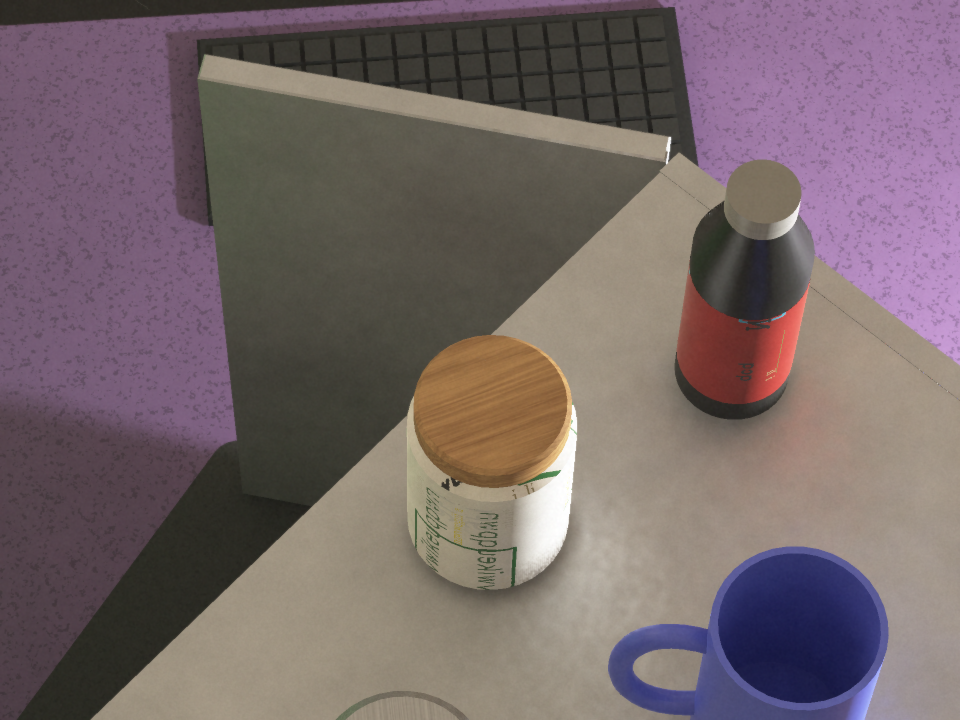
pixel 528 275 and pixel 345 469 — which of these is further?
pixel 345 469

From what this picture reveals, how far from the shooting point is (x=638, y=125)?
1977 millimetres

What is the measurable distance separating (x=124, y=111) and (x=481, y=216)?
20.16 inches

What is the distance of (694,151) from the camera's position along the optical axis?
1973 mm

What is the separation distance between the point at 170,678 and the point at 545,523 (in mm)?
171

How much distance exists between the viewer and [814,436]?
4.595 feet

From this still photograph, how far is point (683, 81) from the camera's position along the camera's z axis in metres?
1.997

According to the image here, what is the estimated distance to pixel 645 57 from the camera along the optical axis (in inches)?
78.77

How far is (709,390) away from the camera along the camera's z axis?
138.6 centimetres

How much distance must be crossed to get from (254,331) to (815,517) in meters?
0.413

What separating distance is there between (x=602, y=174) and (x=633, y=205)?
0.125ft

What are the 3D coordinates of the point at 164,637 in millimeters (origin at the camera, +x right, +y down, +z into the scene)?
(-179, 158, 1827)

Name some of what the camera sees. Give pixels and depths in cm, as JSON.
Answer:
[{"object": "bottle", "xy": [745, 294], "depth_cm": 131.0}]

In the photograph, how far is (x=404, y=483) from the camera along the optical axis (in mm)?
1386

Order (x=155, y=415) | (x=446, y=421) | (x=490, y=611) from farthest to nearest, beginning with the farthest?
(x=155, y=415), (x=490, y=611), (x=446, y=421)

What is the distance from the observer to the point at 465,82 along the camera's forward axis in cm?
199.0

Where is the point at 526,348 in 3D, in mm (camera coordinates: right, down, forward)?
(19, -5, 1292)

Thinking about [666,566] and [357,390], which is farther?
[357,390]
